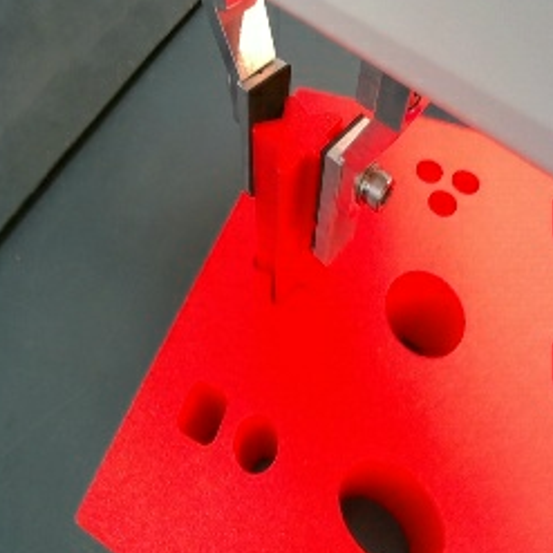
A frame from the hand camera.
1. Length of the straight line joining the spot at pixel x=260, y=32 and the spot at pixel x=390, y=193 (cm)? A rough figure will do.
6
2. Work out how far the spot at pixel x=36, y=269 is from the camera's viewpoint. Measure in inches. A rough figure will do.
10
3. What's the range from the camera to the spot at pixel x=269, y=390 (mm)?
147
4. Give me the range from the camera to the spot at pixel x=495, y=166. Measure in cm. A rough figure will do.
20
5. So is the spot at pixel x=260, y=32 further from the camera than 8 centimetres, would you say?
yep
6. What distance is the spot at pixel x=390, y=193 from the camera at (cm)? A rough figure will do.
11
